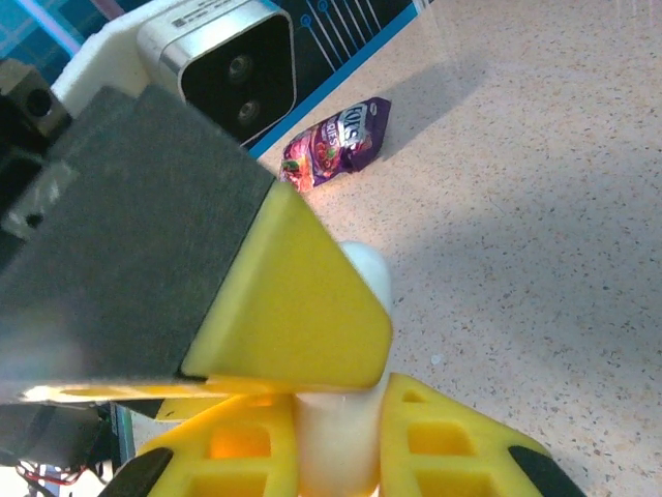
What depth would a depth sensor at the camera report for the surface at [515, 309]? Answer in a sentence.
From the lens, the surface at [515, 309] is about 0.293 meters away.

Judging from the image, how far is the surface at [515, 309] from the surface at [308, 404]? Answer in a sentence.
The vector from the surface at [515, 309] to the surface at [308, 404] has a length of 0.257 meters.

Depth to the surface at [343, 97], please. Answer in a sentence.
The distance between the lens and the surface at [343, 97] is 0.617 meters.

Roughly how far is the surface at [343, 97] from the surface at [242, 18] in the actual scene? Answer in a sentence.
The Euclidean distance from the surface at [343, 97] to the surface at [242, 18] measures 0.532 meters.

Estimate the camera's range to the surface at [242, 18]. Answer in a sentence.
The estimated depth of the surface at [242, 18] from the camera is 0.115 meters.

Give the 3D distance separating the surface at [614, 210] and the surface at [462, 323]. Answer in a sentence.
A straight line from the surface at [614, 210] to the surface at [462, 323] would be 0.140 meters long.

